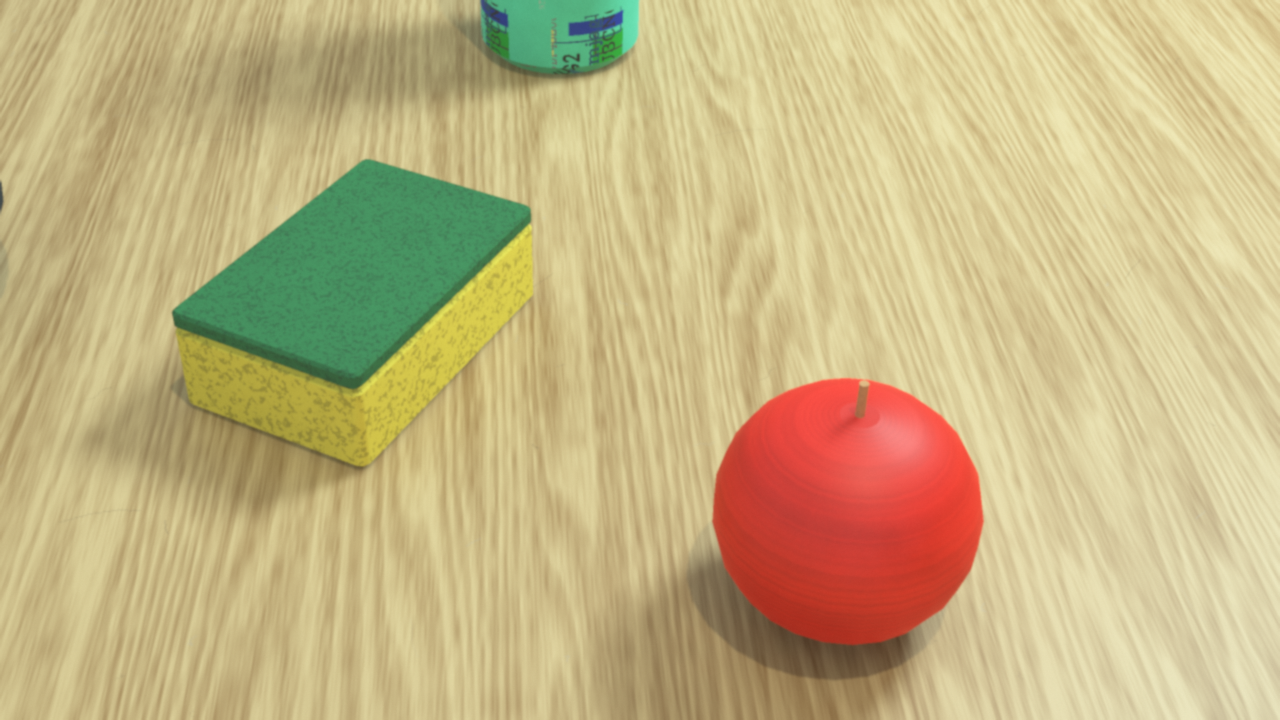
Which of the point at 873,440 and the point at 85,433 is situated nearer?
the point at 873,440

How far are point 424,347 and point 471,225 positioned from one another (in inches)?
2.04

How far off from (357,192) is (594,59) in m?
0.176

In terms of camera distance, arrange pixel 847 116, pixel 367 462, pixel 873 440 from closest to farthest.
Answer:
pixel 873 440 → pixel 367 462 → pixel 847 116

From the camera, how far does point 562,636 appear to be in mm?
418

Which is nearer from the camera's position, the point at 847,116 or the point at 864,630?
the point at 864,630

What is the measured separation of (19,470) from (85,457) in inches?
0.74

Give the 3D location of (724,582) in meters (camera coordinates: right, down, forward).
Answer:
(0.024, 0.062, 0.435)

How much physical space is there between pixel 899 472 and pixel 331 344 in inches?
6.85

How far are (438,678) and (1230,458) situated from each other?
9.94 inches

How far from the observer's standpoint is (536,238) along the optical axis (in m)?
0.569

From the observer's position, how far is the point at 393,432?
0.475 m

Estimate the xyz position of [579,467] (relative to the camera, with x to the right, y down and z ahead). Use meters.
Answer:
(-0.018, 0.033, 0.471)

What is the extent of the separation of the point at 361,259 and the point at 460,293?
33 mm

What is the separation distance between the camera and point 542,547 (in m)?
0.444

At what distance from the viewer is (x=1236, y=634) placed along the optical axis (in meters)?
0.424

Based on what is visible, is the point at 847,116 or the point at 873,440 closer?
the point at 873,440

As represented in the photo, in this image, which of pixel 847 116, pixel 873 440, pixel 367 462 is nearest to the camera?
pixel 873 440

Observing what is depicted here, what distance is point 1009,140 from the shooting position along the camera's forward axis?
0.634 m

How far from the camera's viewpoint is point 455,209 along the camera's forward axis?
0.515 m

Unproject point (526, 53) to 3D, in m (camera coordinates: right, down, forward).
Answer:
(-0.048, -0.130, 0.661)

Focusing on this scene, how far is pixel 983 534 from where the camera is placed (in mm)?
452

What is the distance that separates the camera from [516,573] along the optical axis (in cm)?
43.6
